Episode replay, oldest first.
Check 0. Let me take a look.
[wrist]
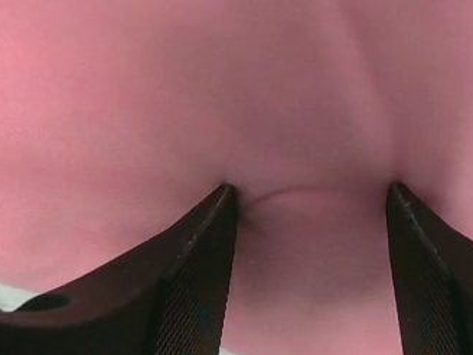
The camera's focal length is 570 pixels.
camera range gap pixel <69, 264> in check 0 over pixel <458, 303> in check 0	9.8 centimetres
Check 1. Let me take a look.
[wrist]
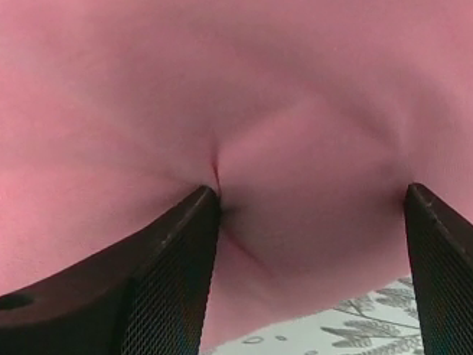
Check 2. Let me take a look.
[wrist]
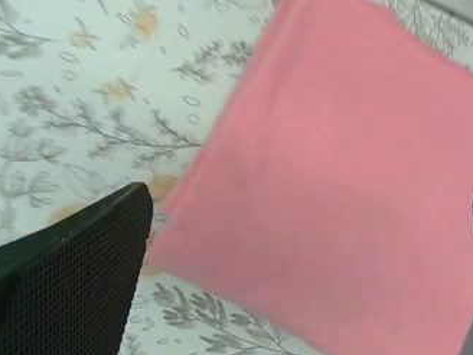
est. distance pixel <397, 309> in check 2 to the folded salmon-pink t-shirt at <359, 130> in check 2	12.3 centimetres
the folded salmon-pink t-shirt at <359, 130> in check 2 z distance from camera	37.4 centimetres
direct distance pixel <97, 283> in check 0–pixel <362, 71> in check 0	8.1 centimetres
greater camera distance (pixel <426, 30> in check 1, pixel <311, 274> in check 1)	pixel <311, 274> in check 1
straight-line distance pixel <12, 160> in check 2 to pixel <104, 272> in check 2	26.6 centimetres
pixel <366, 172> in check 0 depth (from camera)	14.9 centimetres
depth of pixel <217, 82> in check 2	37.6 centimetres
